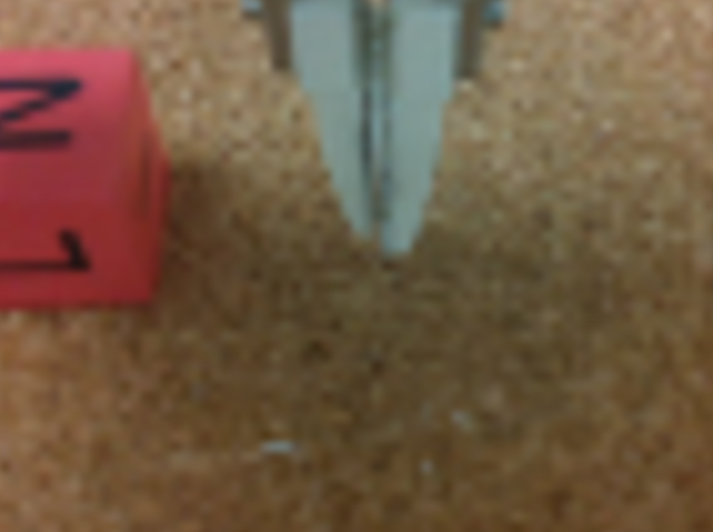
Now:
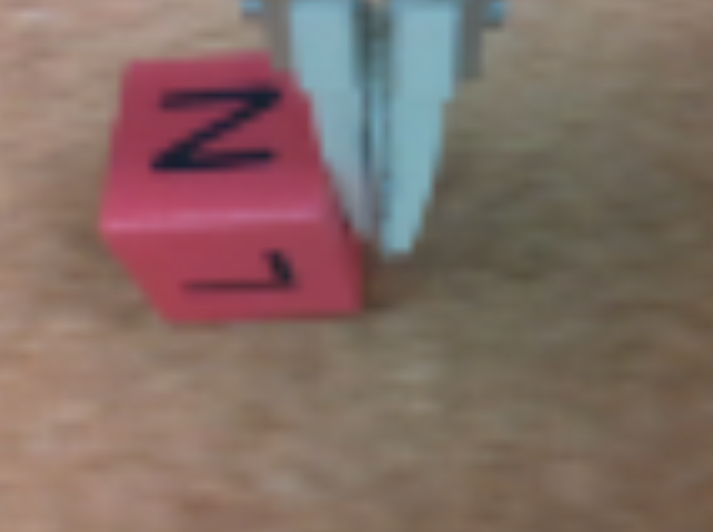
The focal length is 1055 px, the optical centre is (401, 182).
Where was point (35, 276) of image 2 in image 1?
out of view
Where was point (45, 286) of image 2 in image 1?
out of view
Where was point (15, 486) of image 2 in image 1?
out of view
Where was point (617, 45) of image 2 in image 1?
out of view
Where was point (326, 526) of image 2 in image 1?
out of view
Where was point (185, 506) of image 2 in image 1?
out of view
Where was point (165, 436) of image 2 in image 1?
out of view
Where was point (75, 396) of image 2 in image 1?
out of view
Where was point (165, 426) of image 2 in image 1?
out of view
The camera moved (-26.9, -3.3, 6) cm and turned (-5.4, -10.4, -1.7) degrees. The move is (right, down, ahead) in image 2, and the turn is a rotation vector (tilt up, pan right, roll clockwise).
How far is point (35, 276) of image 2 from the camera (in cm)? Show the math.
In image 1: out of view, so can't triangulate
Depth by eye ≈ 19.7 cm
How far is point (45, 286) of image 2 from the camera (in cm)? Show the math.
In image 1: out of view, so can't triangulate
Depth by eye ≈ 19.6 cm
